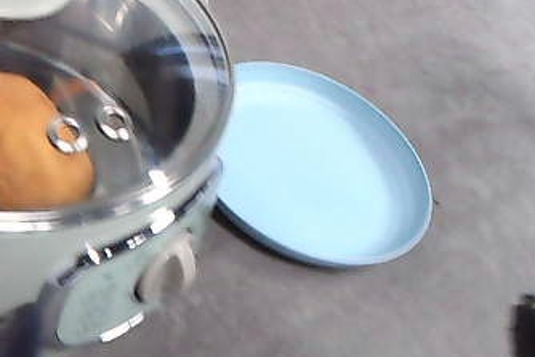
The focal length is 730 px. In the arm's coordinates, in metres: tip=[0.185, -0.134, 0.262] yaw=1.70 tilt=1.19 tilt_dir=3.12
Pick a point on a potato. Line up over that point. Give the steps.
Potato: at (2, 136)
Going straight down, the gripper lands: below the image
Gap right in the image ≈ -0.083 m
Gap up in the image ≈ 0.178 m
Image right, in the arm's axes = (cos(yaw), sin(yaw)) = (cos(1.70), sin(1.70)) = (-0.129, 0.992)
Image up, in the arm's axes = (-sin(yaw), cos(yaw)) = (-0.992, -0.129)
Move = gap right × image right + gap up × image up = -0.083 × (-0.129, 0.992) + 0.178 × (-0.992, -0.129) = (-0.166, -0.105) m
Target = tip + move = (0.185, -0.134) + (-0.166, -0.105) = (0.019, -0.239) m
Length of the move = √((-0.166)² + (-0.105)²) = 0.196 m
Lined up already (within 0.02 m)? 0.196 ≥ 0.02, so no
